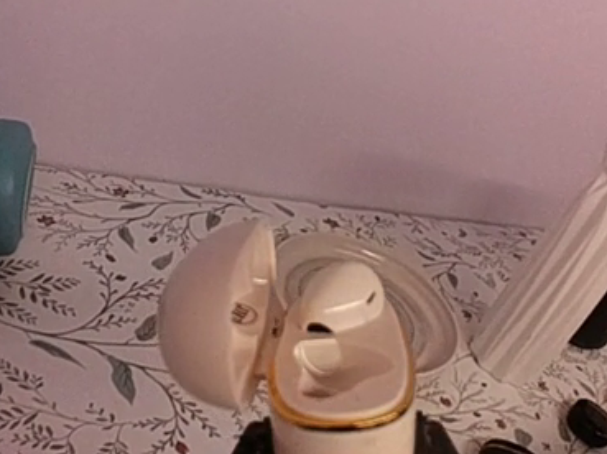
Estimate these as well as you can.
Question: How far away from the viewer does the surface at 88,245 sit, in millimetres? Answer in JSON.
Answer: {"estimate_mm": 443}

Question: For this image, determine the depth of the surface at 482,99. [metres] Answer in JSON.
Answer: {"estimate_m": 0.660}

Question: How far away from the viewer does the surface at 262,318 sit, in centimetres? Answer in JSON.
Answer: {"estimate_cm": 9.2}

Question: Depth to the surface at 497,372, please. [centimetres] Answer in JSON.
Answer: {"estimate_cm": 50.0}

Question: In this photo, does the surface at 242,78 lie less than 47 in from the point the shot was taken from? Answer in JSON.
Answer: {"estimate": true}

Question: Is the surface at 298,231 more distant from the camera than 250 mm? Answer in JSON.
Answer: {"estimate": true}

